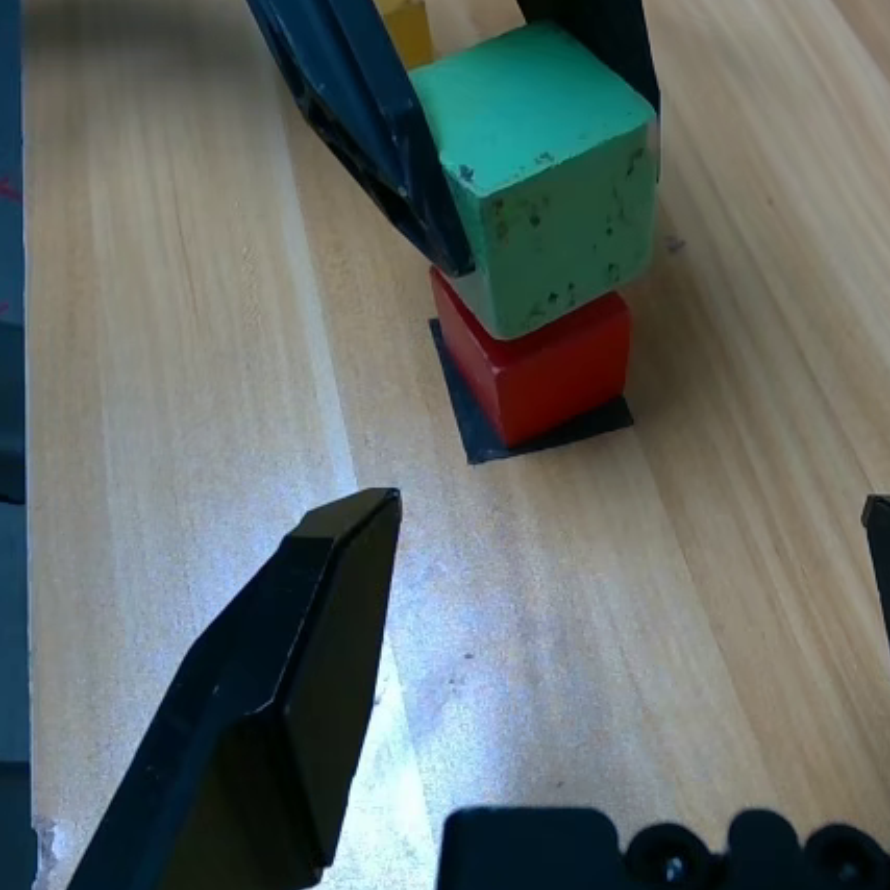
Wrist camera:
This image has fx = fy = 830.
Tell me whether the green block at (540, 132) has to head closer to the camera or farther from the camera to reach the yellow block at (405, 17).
Farther.
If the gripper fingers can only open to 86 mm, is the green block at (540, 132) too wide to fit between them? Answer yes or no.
No.
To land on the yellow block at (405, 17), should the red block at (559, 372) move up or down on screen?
Up.
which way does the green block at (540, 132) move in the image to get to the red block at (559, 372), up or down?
Down.
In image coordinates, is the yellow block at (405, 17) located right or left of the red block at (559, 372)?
Left.
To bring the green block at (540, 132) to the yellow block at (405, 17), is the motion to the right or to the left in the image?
Left.
